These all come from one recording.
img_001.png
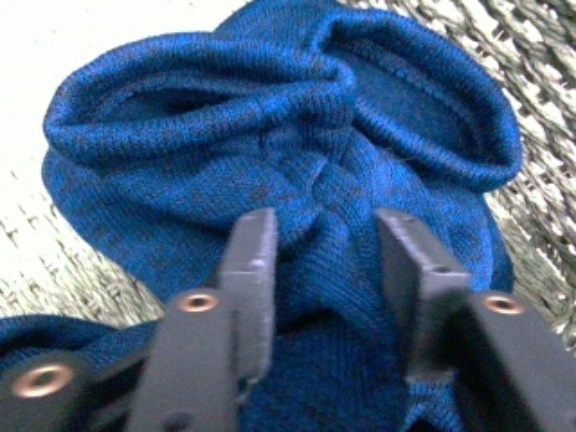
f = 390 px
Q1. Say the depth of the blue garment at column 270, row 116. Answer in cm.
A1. The camera depth at the blue garment at column 270, row 116 is 9 cm.

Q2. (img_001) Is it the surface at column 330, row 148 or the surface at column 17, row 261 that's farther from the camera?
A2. Of the surface at column 330, row 148 and the surface at column 17, row 261, the more distant from the viewpoint is the surface at column 17, row 261.

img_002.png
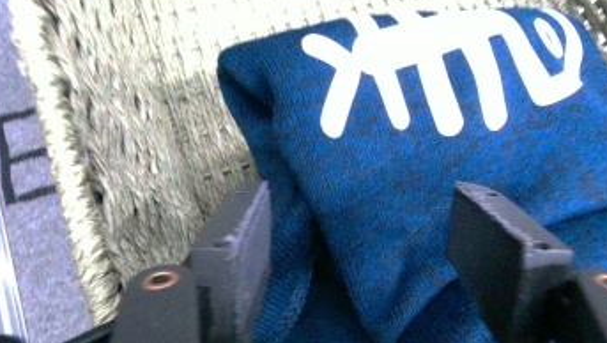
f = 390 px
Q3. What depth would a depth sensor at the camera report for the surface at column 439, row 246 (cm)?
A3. The surface at column 439, row 246 sits 14 cm from the camera.

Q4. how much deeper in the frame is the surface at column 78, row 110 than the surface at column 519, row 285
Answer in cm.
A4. The surface at column 78, row 110 sits deeper in the scene than the surface at column 519, row 285, by 4 cm.

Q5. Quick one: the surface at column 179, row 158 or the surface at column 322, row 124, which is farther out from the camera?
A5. Measured from the camera, the farther of the surface at column 322, row 124 and the surface at column 179, row 158 is the surface at column 179, row 158.

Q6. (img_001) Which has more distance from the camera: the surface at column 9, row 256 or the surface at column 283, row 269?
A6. Of the two, the surface at column 283, row 269 and the surface at column 9, row 256, the farther is the surface at column 9, row 256.

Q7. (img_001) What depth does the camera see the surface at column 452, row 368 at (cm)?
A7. The surface at column 452, row 368 sits 7 cm from the camera.

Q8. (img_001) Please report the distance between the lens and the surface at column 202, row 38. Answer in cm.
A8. Measured from the camera, the surface at column 202, row 38 is 10 cm away.

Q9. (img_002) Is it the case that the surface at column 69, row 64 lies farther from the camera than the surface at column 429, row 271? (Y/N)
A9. N.

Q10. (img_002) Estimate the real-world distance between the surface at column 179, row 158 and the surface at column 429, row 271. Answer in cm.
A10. Straight-line distance, the surface at column 179, row 158 to the surface at column 429, row 271: 13 cm.

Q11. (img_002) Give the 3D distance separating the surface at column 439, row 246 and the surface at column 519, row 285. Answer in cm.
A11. Going straight from the surface at column 439, row 246 to the surface at column 519, row 285 covers 7 cm.

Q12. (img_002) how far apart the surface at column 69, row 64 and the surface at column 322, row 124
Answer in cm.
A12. Taking depth into account, the surface at column 69, row 64 and the surface at column 322, row 124 are 8 cm apart.

